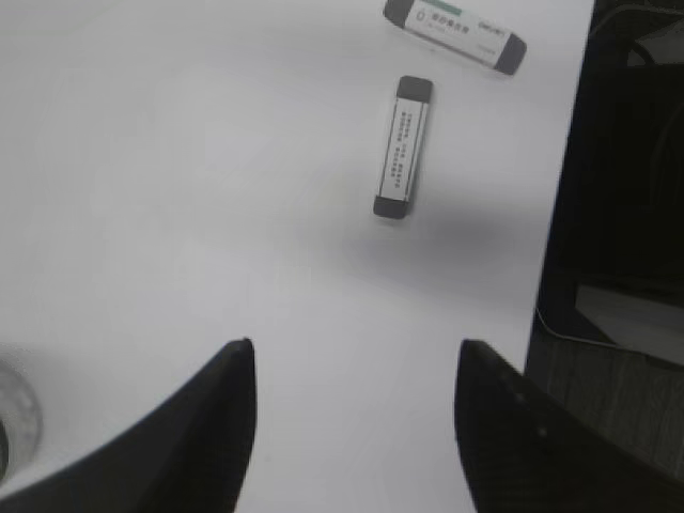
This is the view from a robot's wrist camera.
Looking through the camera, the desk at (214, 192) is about 10.3 in away.
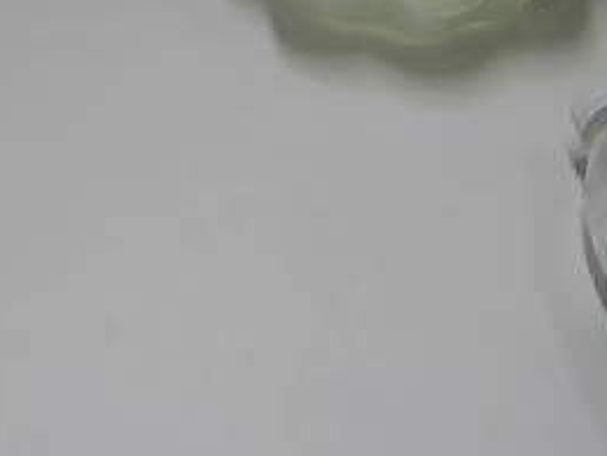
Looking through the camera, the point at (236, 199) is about 19.7 in away.
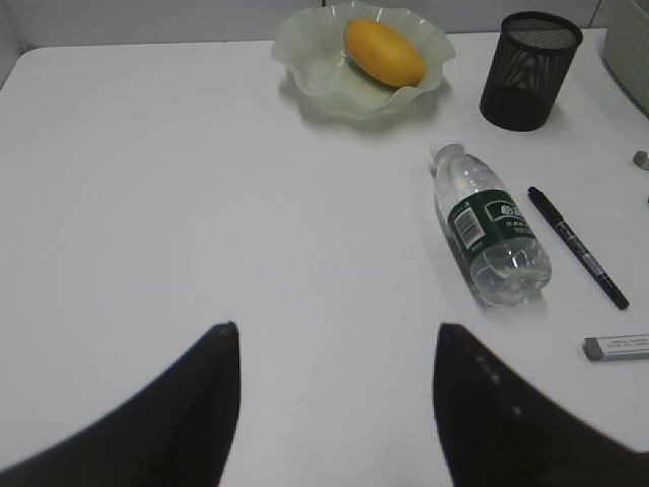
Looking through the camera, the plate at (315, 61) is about 24.9 in away.
